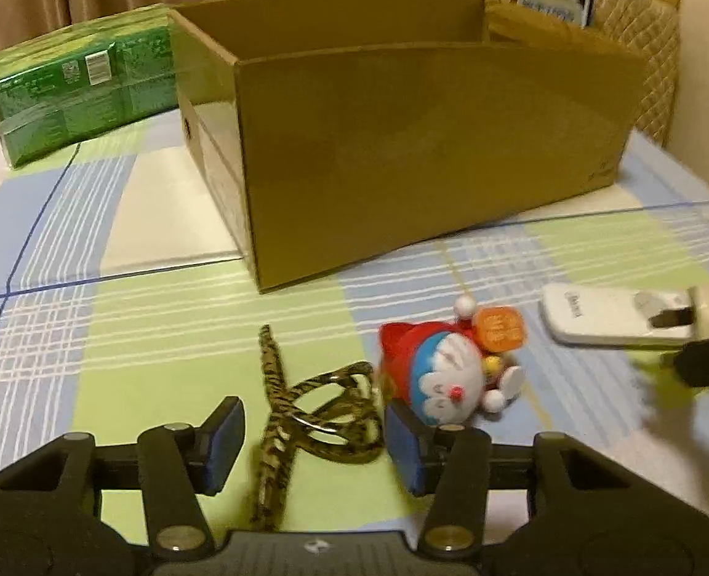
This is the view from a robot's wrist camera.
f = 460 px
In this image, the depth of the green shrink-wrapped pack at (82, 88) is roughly 362 mm.
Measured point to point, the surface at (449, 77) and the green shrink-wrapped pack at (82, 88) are 357 mm apart.
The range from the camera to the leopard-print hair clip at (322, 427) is 184 mm.
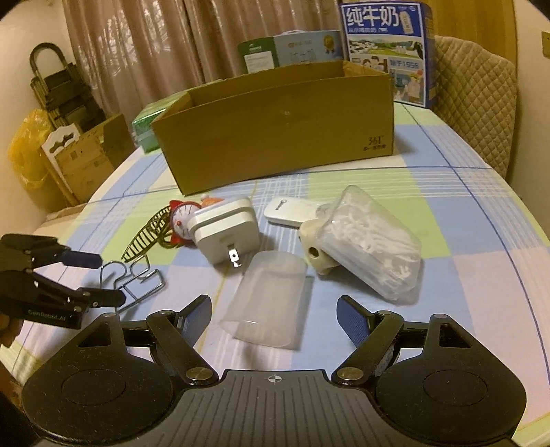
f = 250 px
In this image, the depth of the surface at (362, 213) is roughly 189 mm.
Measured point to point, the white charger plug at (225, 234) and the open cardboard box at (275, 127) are 178 mm apart.
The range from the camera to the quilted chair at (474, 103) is 522 mm.
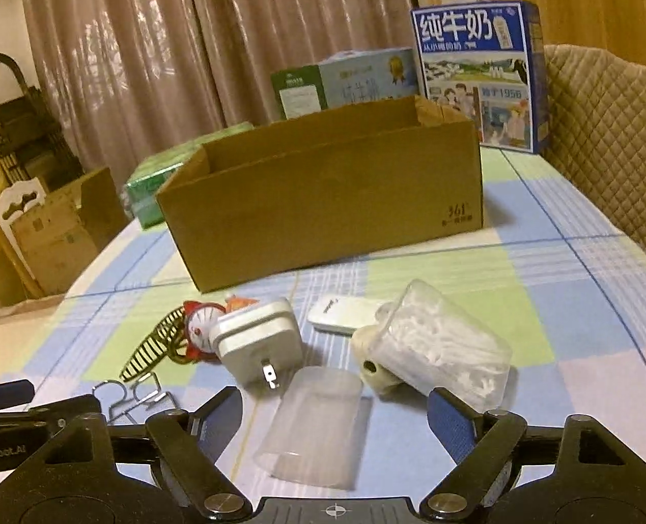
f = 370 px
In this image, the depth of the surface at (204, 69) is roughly 1461 mm.
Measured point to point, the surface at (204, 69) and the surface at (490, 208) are 1468 mm apart.
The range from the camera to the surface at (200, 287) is 423 mm.
